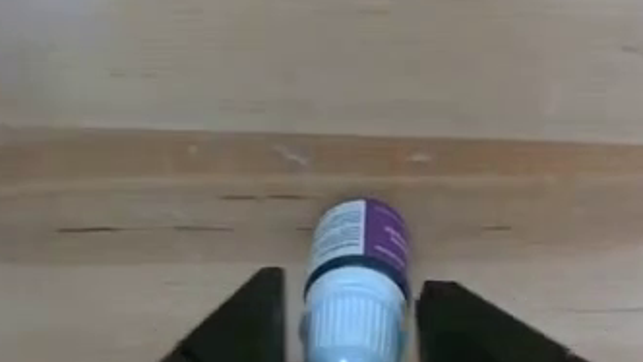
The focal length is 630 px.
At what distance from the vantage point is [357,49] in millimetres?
113

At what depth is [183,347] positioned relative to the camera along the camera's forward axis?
2.86 inches

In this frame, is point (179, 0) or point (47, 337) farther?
point (47, 337)

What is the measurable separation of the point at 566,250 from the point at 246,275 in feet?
0.219

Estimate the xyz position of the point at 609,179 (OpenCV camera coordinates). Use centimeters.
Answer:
(5.4, 0.0, 11.9)

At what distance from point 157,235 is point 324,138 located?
0.043m

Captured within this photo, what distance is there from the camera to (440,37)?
0.110m

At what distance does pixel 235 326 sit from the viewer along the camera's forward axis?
0.263ft

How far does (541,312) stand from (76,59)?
0.108 meters

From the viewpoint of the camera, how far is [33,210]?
13.5 centimetres

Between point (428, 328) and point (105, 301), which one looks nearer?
point (428, 328)

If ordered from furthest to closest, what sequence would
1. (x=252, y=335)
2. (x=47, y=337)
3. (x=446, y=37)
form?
1. (x=47, y=337)
2. (x=446, y=37)
3. (x=252, y=335)

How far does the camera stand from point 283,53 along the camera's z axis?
11.4cm

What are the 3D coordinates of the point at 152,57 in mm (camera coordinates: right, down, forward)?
(-32, -23, 117)

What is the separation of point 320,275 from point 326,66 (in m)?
0.038

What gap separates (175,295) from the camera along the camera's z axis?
142 millimetres

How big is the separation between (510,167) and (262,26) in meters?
0.053

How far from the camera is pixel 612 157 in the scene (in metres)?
0.117

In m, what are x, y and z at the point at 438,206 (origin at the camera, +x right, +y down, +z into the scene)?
(0.023, 0.005, 0.125)

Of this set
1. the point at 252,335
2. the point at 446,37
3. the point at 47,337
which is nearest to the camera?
the point at 252,335

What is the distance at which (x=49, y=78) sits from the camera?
4.74 inches

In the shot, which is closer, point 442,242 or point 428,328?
point 428,328
